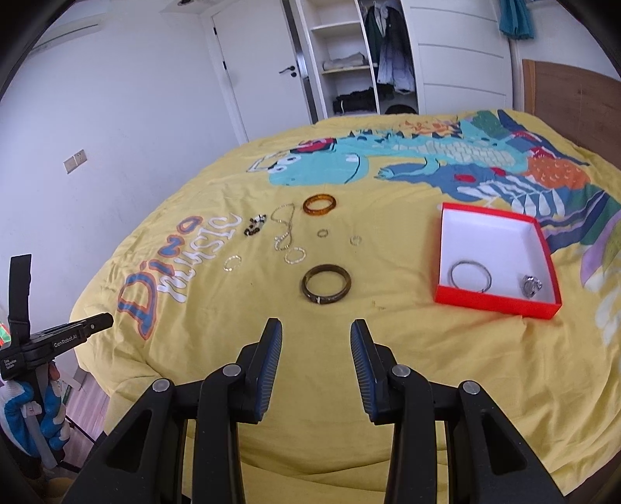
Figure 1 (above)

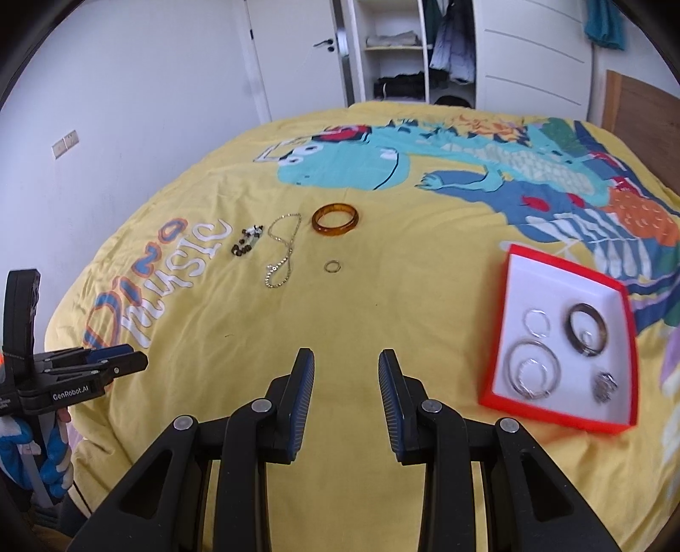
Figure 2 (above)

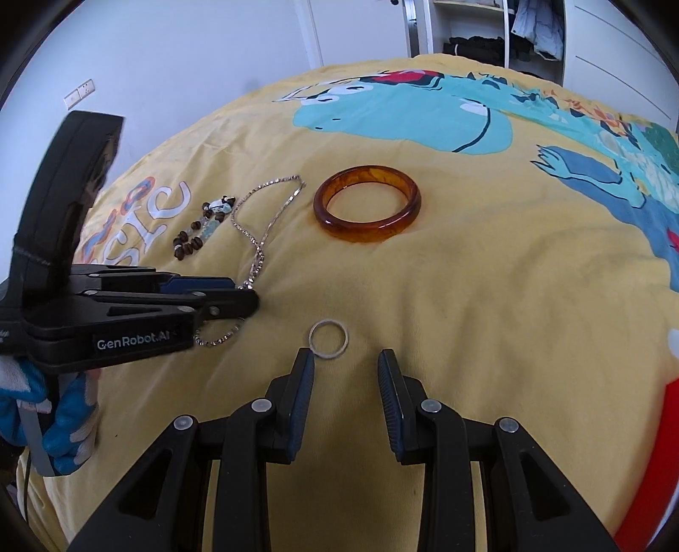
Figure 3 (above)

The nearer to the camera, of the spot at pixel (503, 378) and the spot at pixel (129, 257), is the spot at pixel (503, 378).
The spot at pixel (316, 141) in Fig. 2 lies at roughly 71.5 centimeters from the camera.
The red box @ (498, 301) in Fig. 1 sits 24.3 centimeters from the camera.
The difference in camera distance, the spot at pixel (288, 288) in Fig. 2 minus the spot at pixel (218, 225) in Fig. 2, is -12.3 centimeters.
